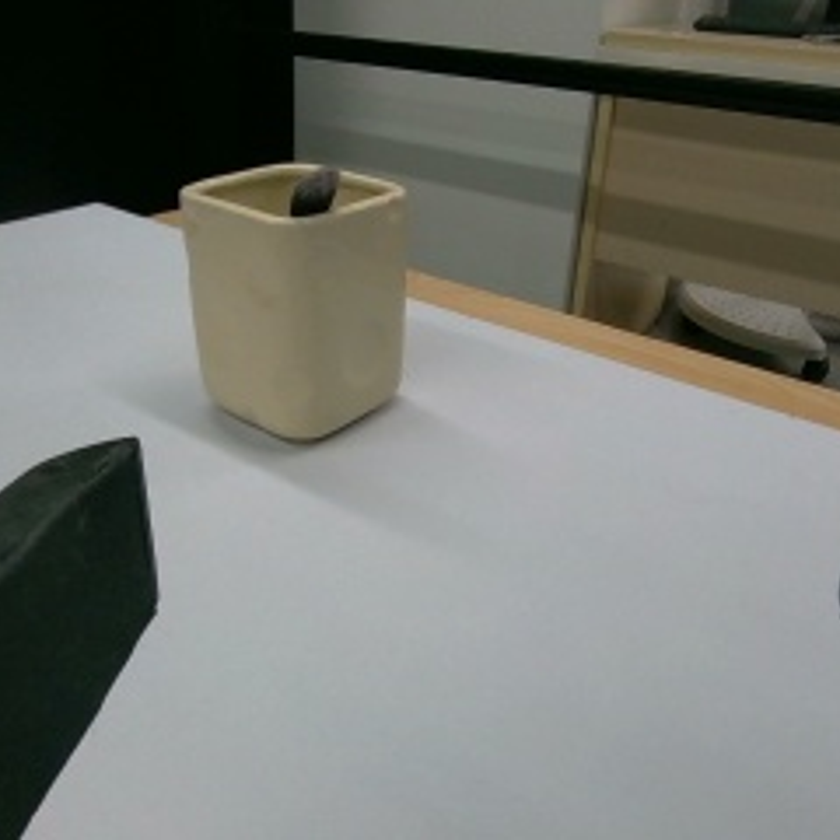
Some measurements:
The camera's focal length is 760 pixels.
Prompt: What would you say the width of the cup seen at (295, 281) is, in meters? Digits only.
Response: 0.095

